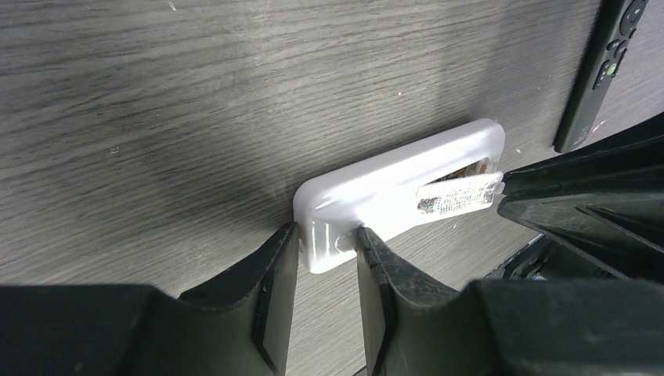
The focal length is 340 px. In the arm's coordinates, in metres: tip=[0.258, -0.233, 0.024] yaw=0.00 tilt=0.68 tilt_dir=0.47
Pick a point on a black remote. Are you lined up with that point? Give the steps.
Black remote: pixel (602, 62)
Spot straight below the gripper: (324, 230)
Error right in the image ≈ 0.238 m
Error up in the image ≈ 0.041 m
Image right, in the arm's axes = (cos(yaw), sin(yaw)) = (cos(0.00), sin(0.00)) = (1.000, 0.000)
Image up, in the arm's axes = (-sin(yaw), cos(yaw)) = (0.000, 1.000)
Move = error right × image right + error up × image up = 0.238 × (1.000, 0.000) + 0.041 × (0.000, 1.000) = (0.238, 0.041) m
Goal = tip + move = (0.258, -0.233) + (0.238, 0.041) = (0.496, -0.192) m
Length of the move = √(0.238² + 0.041²) = 0.242 m
Lined up (within 0.02 m)? 0.242 ≥ 0.02, so no
